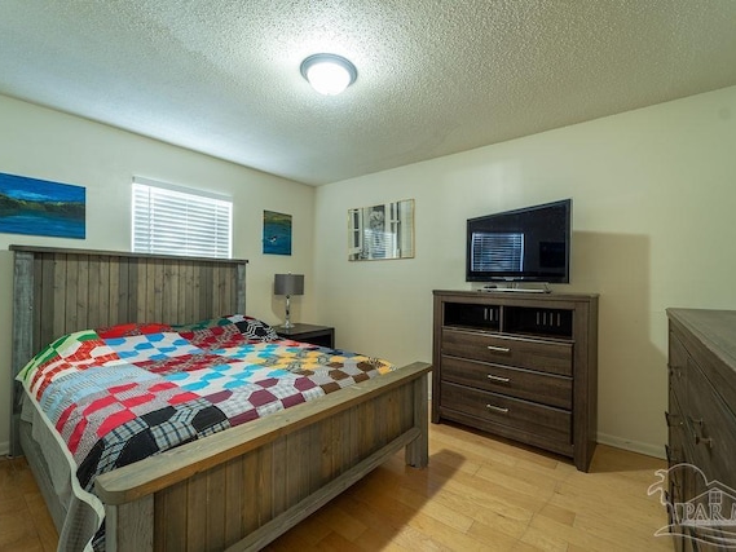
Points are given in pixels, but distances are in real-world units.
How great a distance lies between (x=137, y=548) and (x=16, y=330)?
219 cm

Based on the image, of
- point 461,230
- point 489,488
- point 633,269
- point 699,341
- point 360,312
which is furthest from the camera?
point 360,312

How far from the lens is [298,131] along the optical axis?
274cm

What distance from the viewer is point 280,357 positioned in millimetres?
2254

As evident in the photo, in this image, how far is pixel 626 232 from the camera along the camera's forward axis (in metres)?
2.31

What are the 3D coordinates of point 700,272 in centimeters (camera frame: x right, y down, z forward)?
(214, -3, 207)

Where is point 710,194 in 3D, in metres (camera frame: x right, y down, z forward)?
(2.18, -0.52, 2.04)

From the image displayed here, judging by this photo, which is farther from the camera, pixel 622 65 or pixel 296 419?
pixel 622 65

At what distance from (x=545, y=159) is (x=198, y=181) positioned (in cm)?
316

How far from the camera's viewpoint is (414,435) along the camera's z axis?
6.83 feet

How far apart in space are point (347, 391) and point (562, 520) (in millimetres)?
1241

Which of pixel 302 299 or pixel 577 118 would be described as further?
pixel 302 299

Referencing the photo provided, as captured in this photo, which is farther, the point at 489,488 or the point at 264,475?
the point at 489,488

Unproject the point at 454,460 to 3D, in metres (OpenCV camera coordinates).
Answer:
(0.58, 1.22, 2.18)

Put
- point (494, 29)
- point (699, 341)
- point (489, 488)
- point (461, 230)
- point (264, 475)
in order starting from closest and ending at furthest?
point (699, 341)
point (264, 475)
point (494, 29)
point (489, 488)
point (461, 230)

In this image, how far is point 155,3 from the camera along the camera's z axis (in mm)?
1509

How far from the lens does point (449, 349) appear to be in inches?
105

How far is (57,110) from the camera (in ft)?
8.26

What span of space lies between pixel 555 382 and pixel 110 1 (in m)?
3.12

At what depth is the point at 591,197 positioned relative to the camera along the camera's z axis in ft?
8.02

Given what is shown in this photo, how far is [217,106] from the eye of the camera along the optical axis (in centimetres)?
239

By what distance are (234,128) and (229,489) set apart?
8.36 feet

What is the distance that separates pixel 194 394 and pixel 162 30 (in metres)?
1.77
